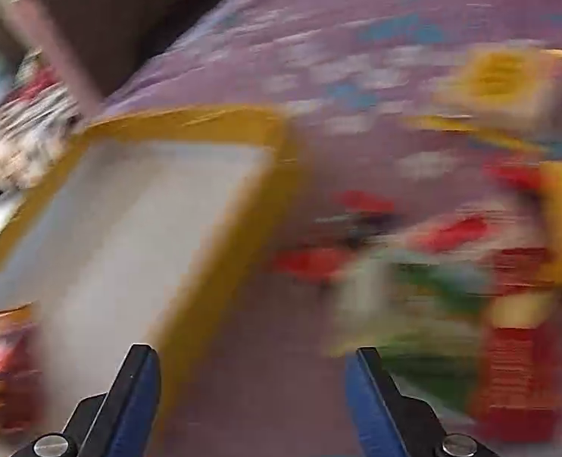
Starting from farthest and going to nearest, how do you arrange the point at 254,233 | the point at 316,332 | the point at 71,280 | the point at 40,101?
the point at 40,101 > the point at 71,280 > the point at 254,233 > the point at 316,332

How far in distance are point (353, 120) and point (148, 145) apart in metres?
0.17

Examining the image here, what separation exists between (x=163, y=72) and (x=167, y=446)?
0.41 metres

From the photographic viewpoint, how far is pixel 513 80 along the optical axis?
25.0 cm

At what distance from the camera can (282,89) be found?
0.38 metres

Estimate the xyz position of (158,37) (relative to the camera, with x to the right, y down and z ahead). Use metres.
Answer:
(-0.392, -0.628, 1.401)

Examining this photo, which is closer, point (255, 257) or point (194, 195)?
point (255, 257)

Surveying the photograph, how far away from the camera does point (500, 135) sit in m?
0.24

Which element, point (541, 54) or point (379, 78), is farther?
point (379, 78)

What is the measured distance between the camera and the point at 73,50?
48.68 inches

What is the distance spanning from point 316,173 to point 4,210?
2585mm

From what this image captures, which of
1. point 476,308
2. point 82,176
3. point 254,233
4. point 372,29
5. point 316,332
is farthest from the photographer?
point 82,176

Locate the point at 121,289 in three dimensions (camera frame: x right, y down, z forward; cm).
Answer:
(-10.5, 4.0, 29.3)

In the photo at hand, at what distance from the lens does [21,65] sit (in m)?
2.90

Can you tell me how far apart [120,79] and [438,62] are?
4.285 feet

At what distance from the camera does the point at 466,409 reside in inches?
6.43

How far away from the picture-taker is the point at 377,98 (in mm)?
323

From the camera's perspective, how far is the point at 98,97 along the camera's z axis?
1359 mm

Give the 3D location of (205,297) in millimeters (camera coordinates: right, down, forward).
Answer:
(-36, 33, 222)

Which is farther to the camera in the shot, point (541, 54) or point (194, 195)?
point (194, 195)

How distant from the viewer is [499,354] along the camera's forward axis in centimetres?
16.5

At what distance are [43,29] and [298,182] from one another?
1287mm

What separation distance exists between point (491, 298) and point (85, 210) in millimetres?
327
